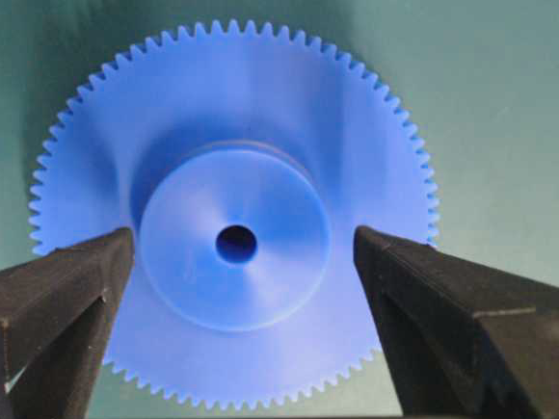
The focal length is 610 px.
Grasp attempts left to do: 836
Along the viewing direction, how far away is the point at 64,415? Answer: The depth is 12.1 centimetres.
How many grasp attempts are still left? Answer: There are 836 grasp attempts left to do.
I'd like to know which is nearer the camera: the point at 199,302 or the point at 58,269. Answer: I'd say the point at 58,269.
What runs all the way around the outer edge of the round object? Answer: Small, evenly spaced teeth
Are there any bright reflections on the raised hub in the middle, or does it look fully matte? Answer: It has a soft, bright reflection on its face, so it doesn't look fully matte.
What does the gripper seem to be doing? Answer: Lining up to grasp a blue gear
